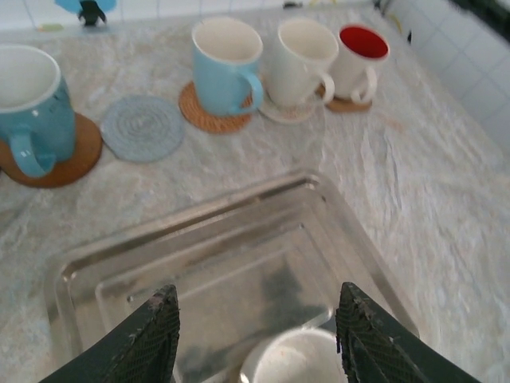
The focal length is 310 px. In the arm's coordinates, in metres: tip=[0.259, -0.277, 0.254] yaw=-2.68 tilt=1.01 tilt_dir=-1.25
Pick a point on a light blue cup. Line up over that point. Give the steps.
Light blue cup: pixel (37, 129)
Where the gripper would land: (202, 346)
Gap right in the picture ≈ -0.169 m
Gap up in the picture ≈ 0.171 m
Picture right, in the arm's axes = (cos(yaw), sin(yaw)) = (cos(-2.68), sin(-2.68)) = (-0.895, -0.445)
Picture up, in the arm's axes = (-sin(yaw), cos(yaw)) = (0.445, -0.895)
Move = gap right * picture right + gap up * picture up = -0.169 * (-0.895, -0.445) + 0.171 * (0.445, -0.895) = (0.227, -0.078) m
Goal = tip + move = (0.259, -0.277) + (0.227, -0.078) = (0.486, -0.355) m
Length of the move = sqrt(0.227^2 + (-0.078)^2) = 0.240 m
Already lined up (within 0.02 m)? 0.240 >= 0.02, so no
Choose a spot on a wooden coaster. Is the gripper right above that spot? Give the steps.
Wooden coaster: pixel (69, 171)
Where the gripper would land: (202, 346)
Gap right in the picture ≈ -0.164 m
Gap up in the picture ≈ 0.177 m
Picture right, in the arm's axes = (cos(yaw), sin(yaw)) = (cos(-2.68), sin(-2.68)) = (-0.895, -0.445)
Picture up, in the arm's axes = (-sin(yaw), cos(yaw)) = (0.445, -0.895)
Move = gap right * picture right + gap up * picture up = -0.164 * (-0.895, -0.445) + 0.177 * (0.445, -0.895) = (0.226, -0.085) m
Goal = tip + move = (0.259, -0.277) + (0.226, -0.085) = (0.485, -0.362) m
Length of the move = sqrt(0.226^2 + (-0.085)^2) = 0.241 m
Lined up (within 0.02 m)? 0.241 >= 0.02, so no
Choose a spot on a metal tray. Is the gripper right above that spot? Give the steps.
Metal tray: pixel (259, 258)
Where the gripper would land: (202, 346)
Gap right in the picture ≈ 0.058 m
Gap up in the picture ≈ 0.093 m
Picture right, in the arm's axes = (cos(yaw), sin(yaw)) = (cos(-2.68), sin(-2.68)) = (-0.895, -0.445)
Picture up, in the arm's axes = (-sin(yaw), cos(yaw)) = (0.445, -0.895)
Move = gap right * picture right + gap up * picture up = 0.058 * (-0.895, -0.445) + 0.093 * (0.445, -0.895) = (-0.011, -0.109) m
Goal = tip + move = (0.259, -0.277) + (-0.011, -0.109) = (0.248, -0.386) m
Length of the move = sqrt((-0.011)^2 + (-0.109)^2) = 0.110 m
Lined up (within 0.02 m)? 0.110 >= 0.02, so no
